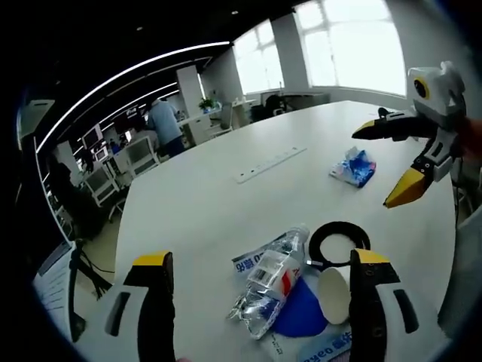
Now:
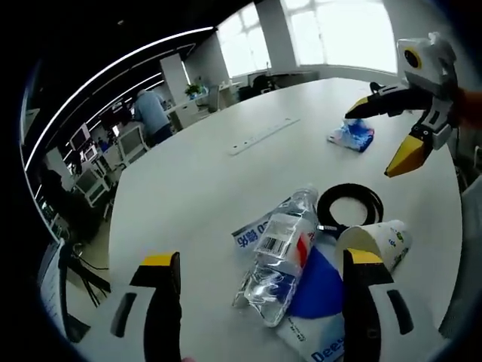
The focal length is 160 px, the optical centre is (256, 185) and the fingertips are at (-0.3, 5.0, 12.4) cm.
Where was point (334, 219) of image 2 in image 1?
[322, 255]
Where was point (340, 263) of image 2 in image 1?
[321, 293]
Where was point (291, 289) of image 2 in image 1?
[274, 311]
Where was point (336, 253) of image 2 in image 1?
[319, 284]
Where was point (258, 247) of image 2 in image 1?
[251, 276]
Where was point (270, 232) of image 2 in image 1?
[262, 265]
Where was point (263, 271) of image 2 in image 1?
[253, 295]
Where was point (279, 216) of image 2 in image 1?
[270, 252]
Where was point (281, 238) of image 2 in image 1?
[270, 271]
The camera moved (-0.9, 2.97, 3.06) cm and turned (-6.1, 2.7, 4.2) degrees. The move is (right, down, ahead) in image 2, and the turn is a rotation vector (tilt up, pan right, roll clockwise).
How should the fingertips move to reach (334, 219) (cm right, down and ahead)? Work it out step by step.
Match in image 1: (322, 255)
Lens distortion: too large to triangulate
Estimated depth ≈ 20.4 cm
Right of the camera ≈ 11.0 cm
Down from the camera ≈ 4.8 cm
Offset = (right, down, depth) - fingertips = (11.0, 4.8, 20.4) - (-0.3, 5.0, 12.4) = (11.3, -0.2, 8.0) cm
Would closing now pinch that exact spot? no
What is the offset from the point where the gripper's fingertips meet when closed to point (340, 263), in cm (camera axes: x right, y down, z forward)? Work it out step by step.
Match in image 1: (321, 293)
Lens distortion: too large to triangulate
Estimated depth ≈ 14.5 cm
Right of the camera ≈ 9.3 cm
Down from the camera ≈ 8.7 cm
Offset = (right, down, depth) - fingertips = (9.3, 8.7, 14.5) - (-0.3, 5.0, 12.4) = (9.6, 3.7, 2.1) cm
Would closing now pinch that exact spot? no
